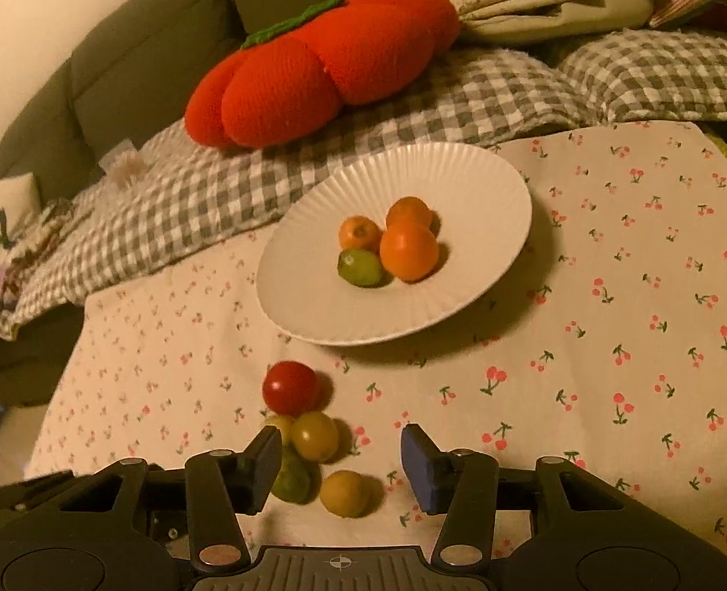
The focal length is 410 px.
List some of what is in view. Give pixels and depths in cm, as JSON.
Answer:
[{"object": "big orange pumpkin cushion", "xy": [325, 60], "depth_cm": 35.7}, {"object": "white ribbed plate", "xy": [479, 176], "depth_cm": 30.3}, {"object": "red tomato", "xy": [290, 386], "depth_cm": 25.4}]

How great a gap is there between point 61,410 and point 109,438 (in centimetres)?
14.9

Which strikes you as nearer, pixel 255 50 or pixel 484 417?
pixel 484 417

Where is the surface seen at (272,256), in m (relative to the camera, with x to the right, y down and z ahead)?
(-0.075, -0.033, 0.335)

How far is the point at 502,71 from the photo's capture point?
15.33 inches

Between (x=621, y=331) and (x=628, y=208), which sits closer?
(x=621, y=331)

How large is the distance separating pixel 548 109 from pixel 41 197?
1.37m

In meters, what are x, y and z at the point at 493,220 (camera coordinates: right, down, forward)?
(0.090, -0.054, 0.275)

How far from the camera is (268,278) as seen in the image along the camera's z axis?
0.32 meters

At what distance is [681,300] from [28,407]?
1775 millimetres

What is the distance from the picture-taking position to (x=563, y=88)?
356mm

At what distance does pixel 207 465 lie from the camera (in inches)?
3.32

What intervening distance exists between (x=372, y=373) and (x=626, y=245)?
0.653 feet

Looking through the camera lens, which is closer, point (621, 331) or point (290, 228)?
point (621, 331)

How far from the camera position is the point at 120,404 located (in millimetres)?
356

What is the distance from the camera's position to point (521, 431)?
0.20 meters

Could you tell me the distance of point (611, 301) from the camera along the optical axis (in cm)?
22.3

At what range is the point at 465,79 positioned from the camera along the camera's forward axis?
39.7 cm
